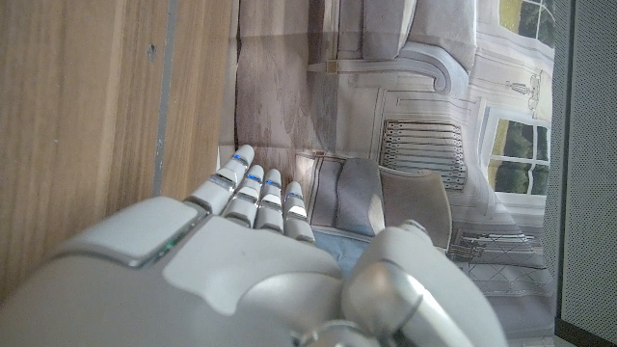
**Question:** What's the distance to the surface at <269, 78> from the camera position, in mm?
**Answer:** roughly 496 mm

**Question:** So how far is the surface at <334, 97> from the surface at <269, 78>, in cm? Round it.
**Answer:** roughly 16 cm

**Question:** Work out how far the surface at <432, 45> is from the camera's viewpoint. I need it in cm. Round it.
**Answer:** roughly 45 cm

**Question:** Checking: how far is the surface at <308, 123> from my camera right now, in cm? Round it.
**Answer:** roughly 52 cm

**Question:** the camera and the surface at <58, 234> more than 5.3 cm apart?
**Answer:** yes

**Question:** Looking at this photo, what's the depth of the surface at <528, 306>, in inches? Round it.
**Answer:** roughly 21 in

